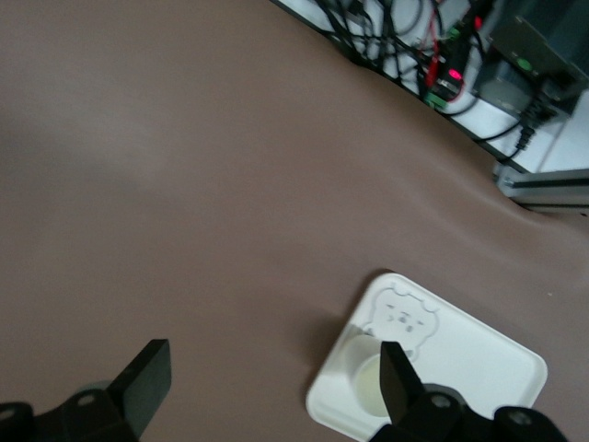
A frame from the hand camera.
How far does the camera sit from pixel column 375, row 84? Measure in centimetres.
45.8 centimetres.
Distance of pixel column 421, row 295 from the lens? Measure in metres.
0.481 metres.
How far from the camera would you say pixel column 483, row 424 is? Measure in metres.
0.102 metres.
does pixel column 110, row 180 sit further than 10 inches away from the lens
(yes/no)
Yes.
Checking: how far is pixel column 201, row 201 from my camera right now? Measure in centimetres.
43.3 centimetres.
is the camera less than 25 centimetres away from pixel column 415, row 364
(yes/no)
No.
